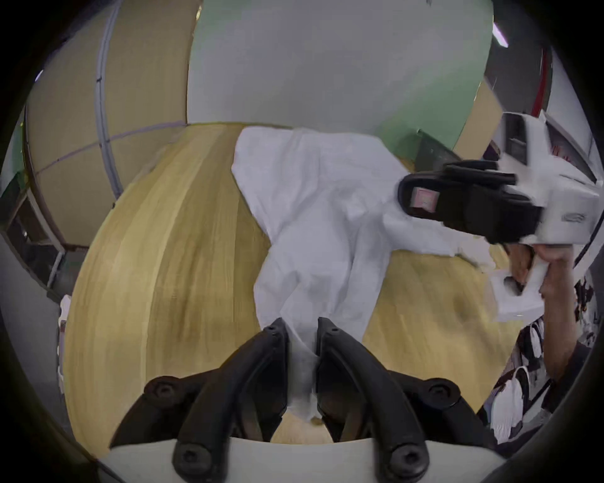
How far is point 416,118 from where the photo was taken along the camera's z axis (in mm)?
491

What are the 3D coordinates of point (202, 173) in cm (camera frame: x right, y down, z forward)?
(-16.8, -11.5, 25.6)

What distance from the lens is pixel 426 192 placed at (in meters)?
0.12

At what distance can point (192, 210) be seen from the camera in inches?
7.95

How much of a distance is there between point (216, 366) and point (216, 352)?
0.039ft

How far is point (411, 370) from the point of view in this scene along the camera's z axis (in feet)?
0.44

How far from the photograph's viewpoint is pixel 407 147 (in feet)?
1.94

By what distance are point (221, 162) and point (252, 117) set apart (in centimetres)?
28.6

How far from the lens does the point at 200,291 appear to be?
14.4 cm

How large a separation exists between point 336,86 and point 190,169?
488 mm

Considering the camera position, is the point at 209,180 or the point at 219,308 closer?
the point at 219,308

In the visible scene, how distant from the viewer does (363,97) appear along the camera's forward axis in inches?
17.24

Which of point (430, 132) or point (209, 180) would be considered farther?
point (430, 132)

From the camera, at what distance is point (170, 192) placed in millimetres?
213

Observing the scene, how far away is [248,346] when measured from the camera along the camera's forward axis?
0.08m

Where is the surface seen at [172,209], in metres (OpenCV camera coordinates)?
(-0.172, -0.044, 0.195)

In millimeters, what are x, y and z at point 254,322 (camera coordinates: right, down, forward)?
(-42, 69, 141)

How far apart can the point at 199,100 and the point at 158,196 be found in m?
0.40

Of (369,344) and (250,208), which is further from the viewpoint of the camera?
(250,208)

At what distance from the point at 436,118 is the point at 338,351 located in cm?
88.2

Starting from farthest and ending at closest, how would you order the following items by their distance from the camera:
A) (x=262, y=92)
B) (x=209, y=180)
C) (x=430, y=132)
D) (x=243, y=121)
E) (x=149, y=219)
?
1. (x=430, y=132)
2. (x=243, y=121)
3. (x=262, y=92)
4. (x=209, y=180)
5. (x=149, y=219)

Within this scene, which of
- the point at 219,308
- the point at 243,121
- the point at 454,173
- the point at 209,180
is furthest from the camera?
the point at 243,121

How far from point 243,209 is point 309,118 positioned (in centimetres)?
45.1
